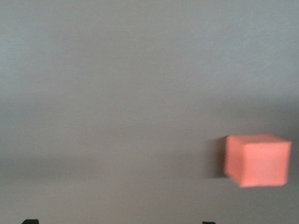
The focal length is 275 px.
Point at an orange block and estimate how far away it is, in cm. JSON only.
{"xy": [257, 161], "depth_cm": 35.7}
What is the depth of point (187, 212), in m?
0.432
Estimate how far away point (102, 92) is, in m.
0.393
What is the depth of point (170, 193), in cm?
42.6
